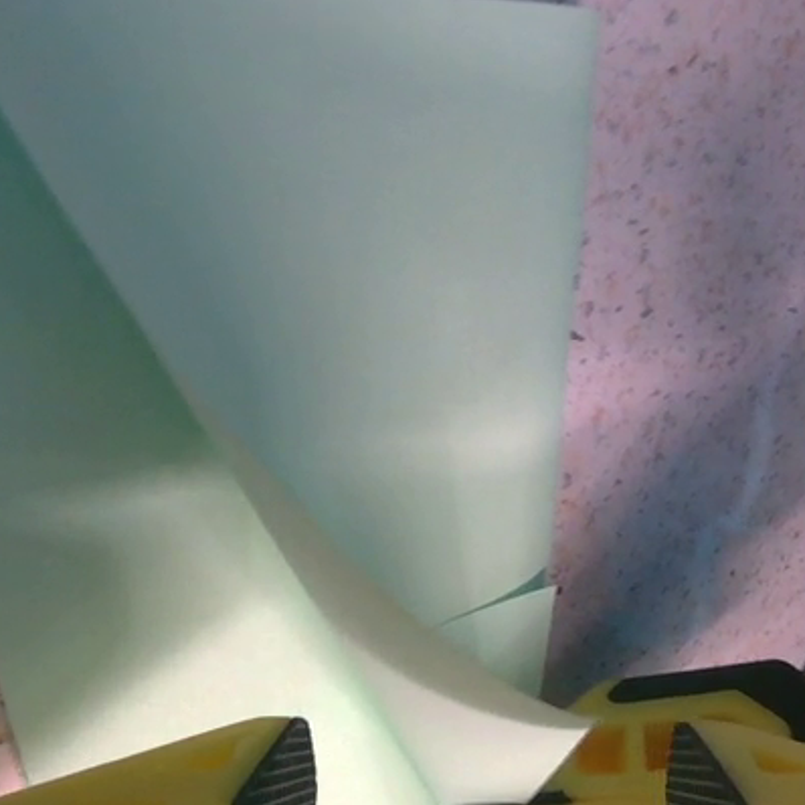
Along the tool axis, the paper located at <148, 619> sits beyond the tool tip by 1.2 cm.
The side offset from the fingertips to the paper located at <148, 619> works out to 4.3 cm to the left.
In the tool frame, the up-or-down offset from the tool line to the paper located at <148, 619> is 1.0 cm up.
